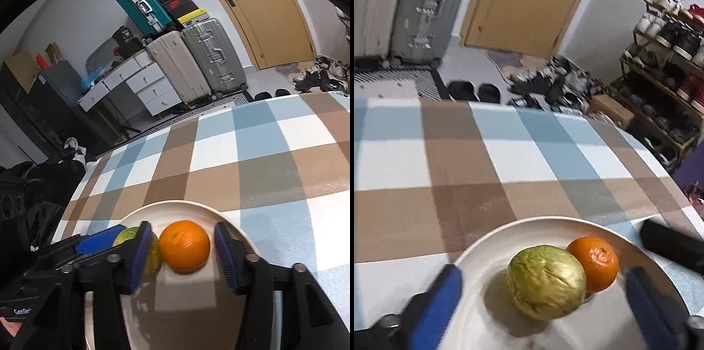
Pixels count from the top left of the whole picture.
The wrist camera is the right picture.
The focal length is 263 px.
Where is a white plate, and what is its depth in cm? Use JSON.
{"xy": [483, 248], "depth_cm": 17.3}
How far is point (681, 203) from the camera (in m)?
0.404
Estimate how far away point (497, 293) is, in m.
0.177
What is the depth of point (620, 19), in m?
2.024
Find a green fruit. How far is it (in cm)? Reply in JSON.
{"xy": [547, 288], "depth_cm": 14.6}
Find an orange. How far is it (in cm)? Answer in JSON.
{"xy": [593, 268], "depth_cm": 18.7}
